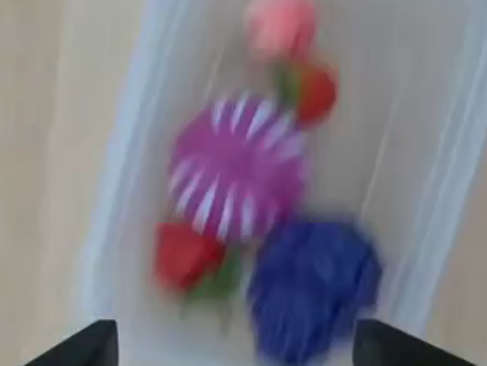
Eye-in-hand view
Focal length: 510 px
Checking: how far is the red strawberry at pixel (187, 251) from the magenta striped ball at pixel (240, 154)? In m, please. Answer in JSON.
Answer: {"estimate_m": 0.043}
